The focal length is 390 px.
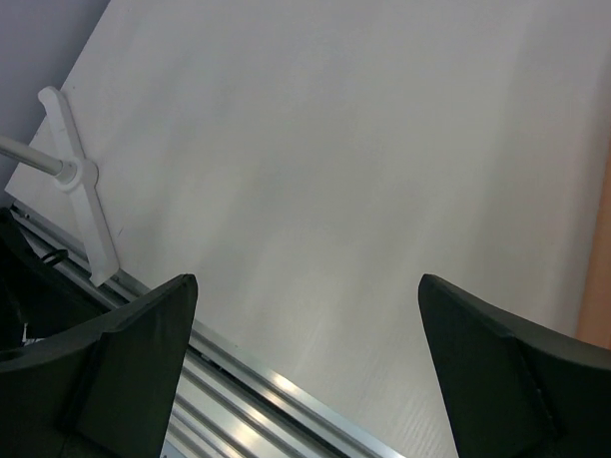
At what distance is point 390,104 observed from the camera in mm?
449

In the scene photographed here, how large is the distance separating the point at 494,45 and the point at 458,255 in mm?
238

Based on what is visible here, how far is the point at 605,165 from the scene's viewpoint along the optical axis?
358 mm

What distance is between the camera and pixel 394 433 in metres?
0.363

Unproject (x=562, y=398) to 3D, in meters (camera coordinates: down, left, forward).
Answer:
(0.029, -0.044, 0.065)

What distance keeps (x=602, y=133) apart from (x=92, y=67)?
2.392 feet

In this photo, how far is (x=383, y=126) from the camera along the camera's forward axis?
446 millimetres

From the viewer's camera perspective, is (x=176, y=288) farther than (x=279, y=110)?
No

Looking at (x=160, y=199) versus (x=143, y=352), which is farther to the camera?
(x=160, y=199)

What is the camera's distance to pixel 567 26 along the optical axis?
0.402 m

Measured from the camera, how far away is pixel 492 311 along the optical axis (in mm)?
104

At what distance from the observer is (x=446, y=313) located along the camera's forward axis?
121 millimetres

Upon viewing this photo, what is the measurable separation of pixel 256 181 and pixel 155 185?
0.516 feet

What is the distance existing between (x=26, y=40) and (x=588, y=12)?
0.782 metres

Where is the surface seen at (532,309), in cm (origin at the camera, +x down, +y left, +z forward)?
(7.4, -20.7, 34.9)

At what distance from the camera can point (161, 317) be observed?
11.6 cm

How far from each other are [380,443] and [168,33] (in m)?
0.637

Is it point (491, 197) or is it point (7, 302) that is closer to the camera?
point (7, 302)

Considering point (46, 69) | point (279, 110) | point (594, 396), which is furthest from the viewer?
point (46, 69)

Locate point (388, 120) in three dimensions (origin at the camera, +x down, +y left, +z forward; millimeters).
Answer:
(-124, -95, 445)

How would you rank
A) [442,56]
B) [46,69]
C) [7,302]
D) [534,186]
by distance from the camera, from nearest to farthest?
1. [7,302]
2. [534,186]
3. [442,56]
4. [46,69]

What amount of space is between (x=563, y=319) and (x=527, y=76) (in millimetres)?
249

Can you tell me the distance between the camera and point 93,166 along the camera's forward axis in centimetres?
58.7
